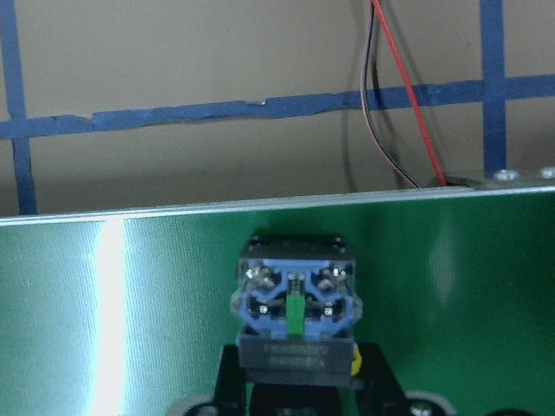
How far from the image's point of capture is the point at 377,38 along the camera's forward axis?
0.216m

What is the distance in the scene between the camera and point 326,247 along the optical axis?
14.7cm

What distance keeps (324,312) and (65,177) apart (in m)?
0.169

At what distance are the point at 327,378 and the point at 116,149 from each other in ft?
0.528

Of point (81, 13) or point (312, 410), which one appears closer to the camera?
point (312, 410)

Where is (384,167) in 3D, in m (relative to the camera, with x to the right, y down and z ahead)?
(0.052, -0.020, 0.223)

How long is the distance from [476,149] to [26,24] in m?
0.234

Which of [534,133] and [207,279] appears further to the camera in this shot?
[534,133]

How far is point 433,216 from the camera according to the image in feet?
0.506

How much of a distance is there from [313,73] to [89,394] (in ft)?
0.558

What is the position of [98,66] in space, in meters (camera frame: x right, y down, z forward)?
(-0.091, -0.072, 0.230)

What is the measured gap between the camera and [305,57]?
0.220 m

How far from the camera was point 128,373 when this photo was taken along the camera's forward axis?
0.170 m

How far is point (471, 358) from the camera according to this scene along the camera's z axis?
0.159 metres

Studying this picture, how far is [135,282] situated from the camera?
0.547 ft

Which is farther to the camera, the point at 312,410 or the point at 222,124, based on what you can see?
the point at 222,124

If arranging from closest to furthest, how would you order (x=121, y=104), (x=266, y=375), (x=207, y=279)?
(x=266, y=375) < (x=207, y=279) < (x=121, y=104)

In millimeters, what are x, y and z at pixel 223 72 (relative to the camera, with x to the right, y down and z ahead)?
(-27, -67, 225)

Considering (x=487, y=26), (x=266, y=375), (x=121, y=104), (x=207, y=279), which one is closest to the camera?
(x=266, y=375)

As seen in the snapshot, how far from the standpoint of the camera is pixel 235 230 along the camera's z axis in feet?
0.528

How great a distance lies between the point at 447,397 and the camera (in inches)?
6.33

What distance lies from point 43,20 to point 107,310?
15.8cm

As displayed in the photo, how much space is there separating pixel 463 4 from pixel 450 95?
4.1cm
